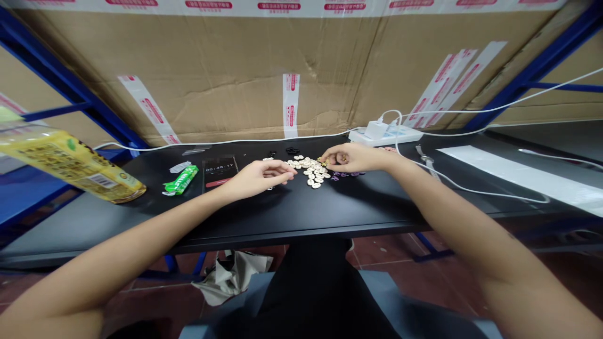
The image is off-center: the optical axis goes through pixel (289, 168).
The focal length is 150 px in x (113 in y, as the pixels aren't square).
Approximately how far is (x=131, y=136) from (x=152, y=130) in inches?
2.55

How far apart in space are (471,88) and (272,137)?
0.613m

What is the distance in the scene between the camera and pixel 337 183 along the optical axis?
1.028 ft

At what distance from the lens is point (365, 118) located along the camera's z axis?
1.581 feet

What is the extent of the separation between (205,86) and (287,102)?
0.727 feet

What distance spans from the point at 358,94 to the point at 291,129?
23.4 centimetres

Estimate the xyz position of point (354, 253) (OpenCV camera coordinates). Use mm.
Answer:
(387, 664, 881)

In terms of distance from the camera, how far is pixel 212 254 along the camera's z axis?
0.891 meters

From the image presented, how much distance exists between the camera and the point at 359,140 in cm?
44.9

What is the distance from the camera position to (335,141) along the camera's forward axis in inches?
21.09

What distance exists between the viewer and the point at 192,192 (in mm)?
311

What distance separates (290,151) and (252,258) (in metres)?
0.826

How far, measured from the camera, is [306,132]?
509 millimetres

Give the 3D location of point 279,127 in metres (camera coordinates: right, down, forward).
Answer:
(-0.031, -0.177, 0.491)

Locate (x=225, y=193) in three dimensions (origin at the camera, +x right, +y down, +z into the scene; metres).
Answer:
(-0.091, 0.047, 0.217)

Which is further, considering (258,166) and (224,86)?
(224,86)

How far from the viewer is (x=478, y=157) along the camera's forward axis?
38.5cm

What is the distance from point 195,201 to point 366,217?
284 mm

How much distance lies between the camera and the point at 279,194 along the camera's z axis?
11.22 inches
